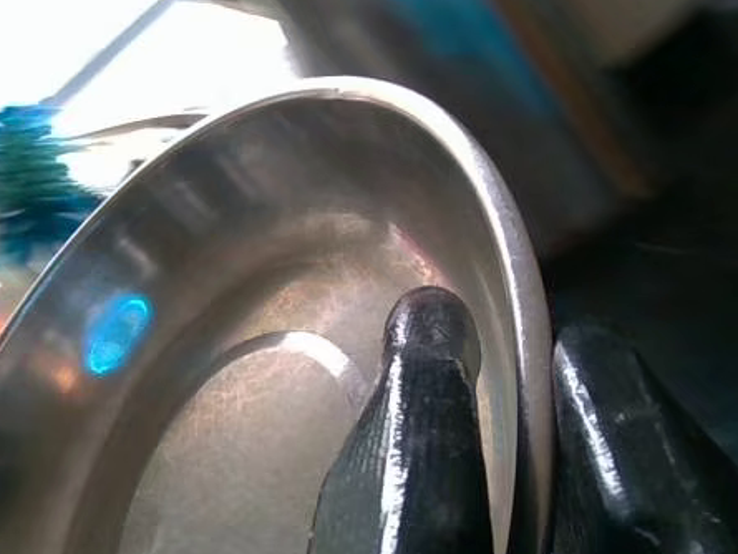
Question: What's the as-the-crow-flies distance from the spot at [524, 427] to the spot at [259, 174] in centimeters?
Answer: 12.0 centimeters

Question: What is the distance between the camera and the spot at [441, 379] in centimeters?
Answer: 7.3 centimeters

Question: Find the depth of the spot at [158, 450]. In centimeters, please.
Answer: 19.2 centimeters

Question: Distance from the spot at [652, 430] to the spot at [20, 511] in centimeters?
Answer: 19.1 centimeters

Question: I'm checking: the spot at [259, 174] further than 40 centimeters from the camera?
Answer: nope

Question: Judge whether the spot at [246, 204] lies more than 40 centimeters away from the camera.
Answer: nope

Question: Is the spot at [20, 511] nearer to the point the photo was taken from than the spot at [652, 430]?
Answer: nope

